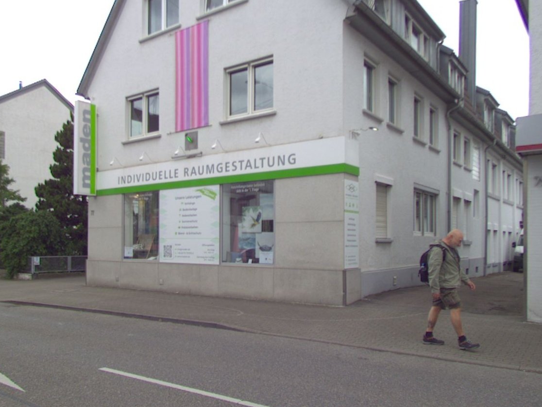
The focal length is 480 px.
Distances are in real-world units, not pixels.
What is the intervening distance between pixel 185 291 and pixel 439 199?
9.84m

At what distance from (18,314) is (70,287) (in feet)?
18.2

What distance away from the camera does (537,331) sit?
842 cm

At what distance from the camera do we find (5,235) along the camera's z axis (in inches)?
772

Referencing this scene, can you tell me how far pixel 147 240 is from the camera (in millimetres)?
16004

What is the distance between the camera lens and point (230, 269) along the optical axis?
12847 mm

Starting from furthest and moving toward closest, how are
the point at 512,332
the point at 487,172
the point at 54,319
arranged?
the point at 487,172
the point at 54,319
the point at 512,332

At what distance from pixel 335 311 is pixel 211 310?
8.98ft

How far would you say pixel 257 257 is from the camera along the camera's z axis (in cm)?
1300

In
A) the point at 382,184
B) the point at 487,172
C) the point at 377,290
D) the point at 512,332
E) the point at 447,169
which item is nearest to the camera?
the point at 512,332

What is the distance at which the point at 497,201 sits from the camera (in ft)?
89.6

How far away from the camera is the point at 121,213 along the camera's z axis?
1554cm

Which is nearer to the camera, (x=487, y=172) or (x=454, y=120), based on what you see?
(x=454, y=120)

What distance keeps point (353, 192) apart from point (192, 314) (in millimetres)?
4647

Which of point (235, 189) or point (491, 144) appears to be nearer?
point (235, 189)

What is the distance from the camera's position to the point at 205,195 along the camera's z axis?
1356 centimetres

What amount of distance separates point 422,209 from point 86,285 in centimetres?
1176

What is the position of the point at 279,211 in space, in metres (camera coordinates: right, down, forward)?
(0.18, 0.20, 12.22)

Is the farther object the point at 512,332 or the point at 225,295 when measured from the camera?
the point at 225,295

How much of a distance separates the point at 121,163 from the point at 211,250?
4.81 m

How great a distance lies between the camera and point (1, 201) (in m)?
25.9

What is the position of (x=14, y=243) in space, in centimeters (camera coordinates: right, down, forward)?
(-1069, 159, 1910)

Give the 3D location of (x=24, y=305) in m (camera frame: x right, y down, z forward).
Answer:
(-6.58, 2.62, 12.17)
